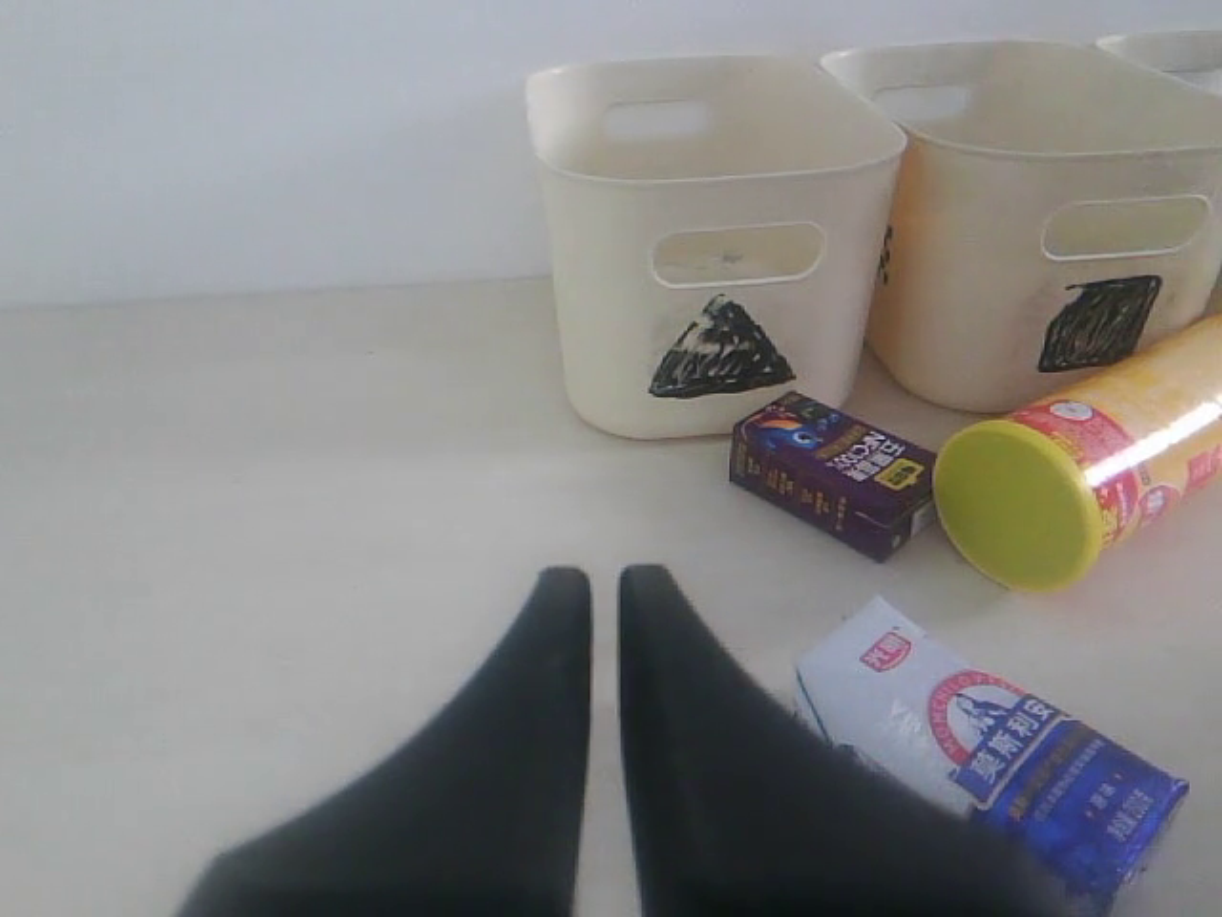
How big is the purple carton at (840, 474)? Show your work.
Actual size ≈ 9.4 cm
Edge pixels: (739, 424), (930, 519)
Size in the image = √((930 - 739)² + (519 - 424)²) = 213 px
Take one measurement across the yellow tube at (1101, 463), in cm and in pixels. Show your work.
Actual size ≈ 6.1 cm
Edge pixels: (1067, 388), (1132, 531)
Size in the image = √((1132 - 1067)² + (531 - 388)²) = 157 px
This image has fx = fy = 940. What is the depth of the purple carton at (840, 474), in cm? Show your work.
Distance = focal length · actual size / size in the image = 940 · 9.4 / 213 = 41.5 cm
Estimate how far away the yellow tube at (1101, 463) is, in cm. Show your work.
Distance = focal length · actual size / size in the image = 940 · 6.1 / 157 = 36.5 cm
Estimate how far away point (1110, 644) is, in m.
0.357
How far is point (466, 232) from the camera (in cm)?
65.7
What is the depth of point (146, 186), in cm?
61.8
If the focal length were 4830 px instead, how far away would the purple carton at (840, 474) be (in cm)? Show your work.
Distance = focal length · actual size / size in the image = 4830 · 9.4 / 213 = 213.2 cm
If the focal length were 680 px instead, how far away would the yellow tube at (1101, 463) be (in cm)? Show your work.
Distance = focal length · actual size / size in the image = 680 · 6.1 / 157 = 26.4 cm
